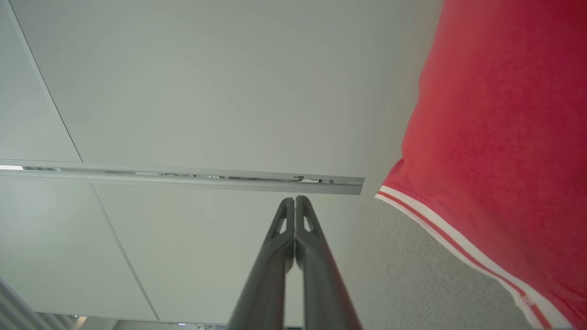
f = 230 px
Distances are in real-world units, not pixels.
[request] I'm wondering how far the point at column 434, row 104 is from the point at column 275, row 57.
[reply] 21.8 inches.
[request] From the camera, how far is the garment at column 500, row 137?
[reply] 4.4 inches.
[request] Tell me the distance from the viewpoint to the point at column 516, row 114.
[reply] 4.0 inches.
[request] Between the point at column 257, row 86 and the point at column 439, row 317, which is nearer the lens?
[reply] The point at column 439, row 317.
